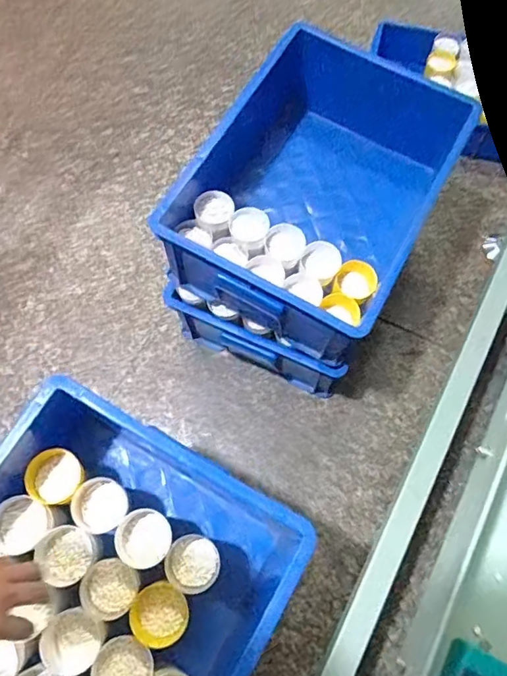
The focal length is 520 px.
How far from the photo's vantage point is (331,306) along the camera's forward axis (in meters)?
0.808

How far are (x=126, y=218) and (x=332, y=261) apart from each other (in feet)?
1.801

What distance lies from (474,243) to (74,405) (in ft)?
2.943

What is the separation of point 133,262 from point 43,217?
23.6cm

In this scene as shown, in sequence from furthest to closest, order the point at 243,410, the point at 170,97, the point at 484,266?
1. the point at 170,97
2. the point at 484,266
3. the point at 243,410

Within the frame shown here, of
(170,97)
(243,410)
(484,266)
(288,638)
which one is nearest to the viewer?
(288,638)

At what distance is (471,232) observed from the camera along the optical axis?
3.720 feet

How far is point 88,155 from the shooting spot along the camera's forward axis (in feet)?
3.971

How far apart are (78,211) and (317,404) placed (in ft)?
2.199

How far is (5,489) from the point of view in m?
0.604

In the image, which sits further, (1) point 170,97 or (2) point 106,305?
(1) point 170,97

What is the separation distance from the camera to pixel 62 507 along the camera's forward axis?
0.628 meters

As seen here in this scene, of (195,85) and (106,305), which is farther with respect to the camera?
(195,85)

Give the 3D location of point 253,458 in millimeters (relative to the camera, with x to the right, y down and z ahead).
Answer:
(-1, 224, 971)

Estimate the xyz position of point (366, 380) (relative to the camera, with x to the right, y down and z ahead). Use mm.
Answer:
(222, 83, 1024)

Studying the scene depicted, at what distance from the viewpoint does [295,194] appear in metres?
0.956

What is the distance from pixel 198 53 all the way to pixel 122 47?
0.209 meters

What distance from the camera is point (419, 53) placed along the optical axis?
3.986 feet

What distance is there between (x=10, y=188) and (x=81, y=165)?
0.166 metres

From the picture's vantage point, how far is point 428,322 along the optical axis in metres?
1.084

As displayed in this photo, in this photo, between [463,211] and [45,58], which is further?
[45,58]

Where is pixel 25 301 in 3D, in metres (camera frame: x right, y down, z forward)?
(-0.478, -0.077, 1.092)

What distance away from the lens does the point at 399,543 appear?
0.744 m
